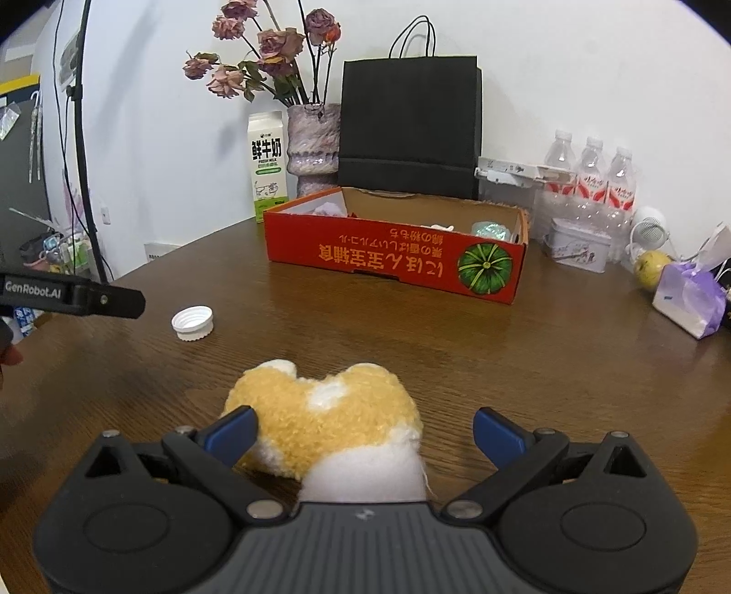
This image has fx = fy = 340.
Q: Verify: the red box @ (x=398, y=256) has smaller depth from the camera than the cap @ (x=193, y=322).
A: no
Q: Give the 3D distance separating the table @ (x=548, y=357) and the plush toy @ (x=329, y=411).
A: approx. 222mm
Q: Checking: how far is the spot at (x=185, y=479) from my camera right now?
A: approx. 70mm
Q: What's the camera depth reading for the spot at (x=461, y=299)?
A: approx. 351mm
